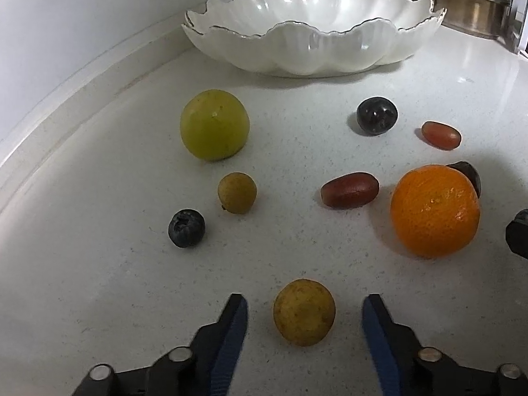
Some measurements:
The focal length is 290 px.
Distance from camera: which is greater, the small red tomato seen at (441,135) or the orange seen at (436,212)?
small red tomato
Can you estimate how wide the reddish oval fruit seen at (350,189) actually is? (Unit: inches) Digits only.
0.7
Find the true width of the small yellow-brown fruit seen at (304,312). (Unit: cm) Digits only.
2.6
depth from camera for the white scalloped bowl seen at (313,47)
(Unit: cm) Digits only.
18.0
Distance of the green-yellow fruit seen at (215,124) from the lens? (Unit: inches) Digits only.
6.4
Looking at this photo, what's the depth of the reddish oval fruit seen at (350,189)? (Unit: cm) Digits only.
14.9
